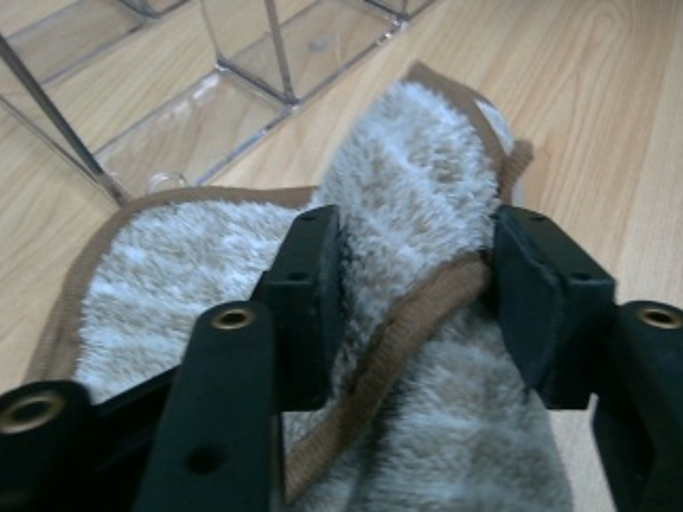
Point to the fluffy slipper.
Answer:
(415,180)

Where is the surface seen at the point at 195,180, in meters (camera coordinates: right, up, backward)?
(-0.058, 0.030, -0.192)

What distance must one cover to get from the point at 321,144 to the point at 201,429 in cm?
15.9

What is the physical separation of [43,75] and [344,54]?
14.2 centimetres

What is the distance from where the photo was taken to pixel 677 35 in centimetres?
21.7

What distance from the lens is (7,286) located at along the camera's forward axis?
174 millimetres

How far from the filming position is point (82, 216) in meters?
0.187

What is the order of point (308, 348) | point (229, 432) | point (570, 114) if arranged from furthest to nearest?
point (570, 114) → point (308, 348) → point (229, 432)

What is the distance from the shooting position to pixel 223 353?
0.218 feet

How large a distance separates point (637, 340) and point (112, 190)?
189 mm

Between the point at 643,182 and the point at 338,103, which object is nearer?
the point at 643,182

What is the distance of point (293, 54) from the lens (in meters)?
0.229

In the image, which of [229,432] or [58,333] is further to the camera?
[58,333]

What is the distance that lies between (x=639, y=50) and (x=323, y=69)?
0.511 ft

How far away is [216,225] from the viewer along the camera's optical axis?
156 millimetres

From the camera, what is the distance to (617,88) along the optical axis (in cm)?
20.2

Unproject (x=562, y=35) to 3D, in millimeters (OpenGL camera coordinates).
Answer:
(112, 112, -224)

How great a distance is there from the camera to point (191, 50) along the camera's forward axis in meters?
0.235
